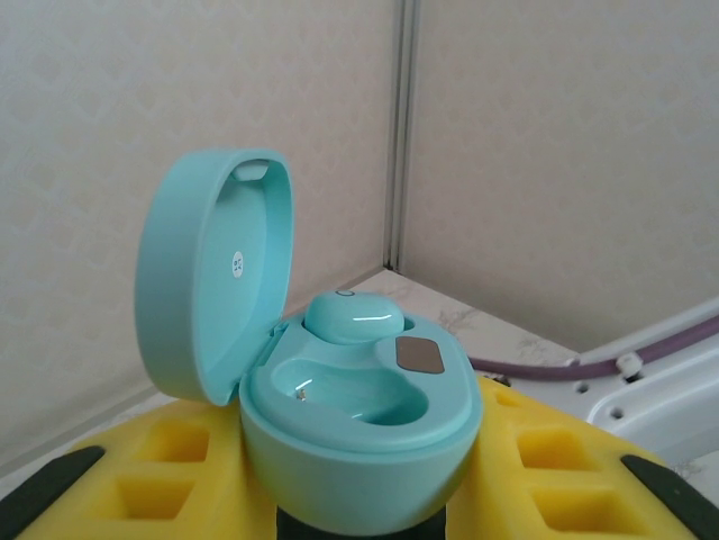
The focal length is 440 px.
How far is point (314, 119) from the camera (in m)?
0.73
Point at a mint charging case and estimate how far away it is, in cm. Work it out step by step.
Location: (361, 428)
Edge pixels: (153, 201), (442, 505)
Size in the image = √((442 - 153)² + (505 - 201)²) = 419 px
True size ≈ 5.8 cm
Depth = focal length × true size / size in the image = 440 × 5.8 / 419 = 6.1 cm
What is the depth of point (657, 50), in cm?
59.2
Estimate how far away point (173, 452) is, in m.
0.07
